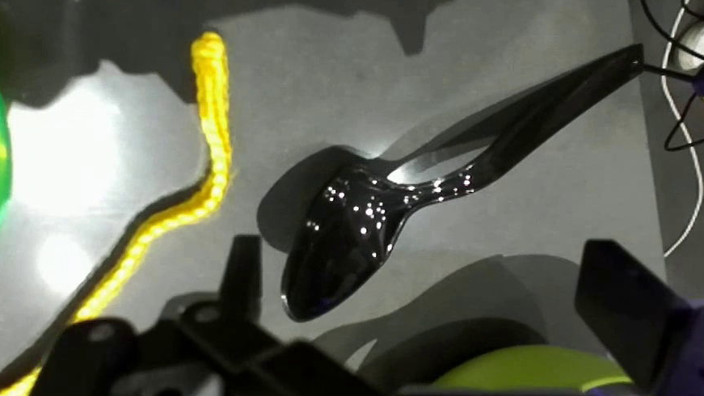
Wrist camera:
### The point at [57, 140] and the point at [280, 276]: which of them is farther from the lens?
That would be the point at [280, 276].

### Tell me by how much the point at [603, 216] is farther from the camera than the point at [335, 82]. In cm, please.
Just about 11.3 cm.

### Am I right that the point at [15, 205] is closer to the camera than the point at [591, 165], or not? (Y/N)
Y

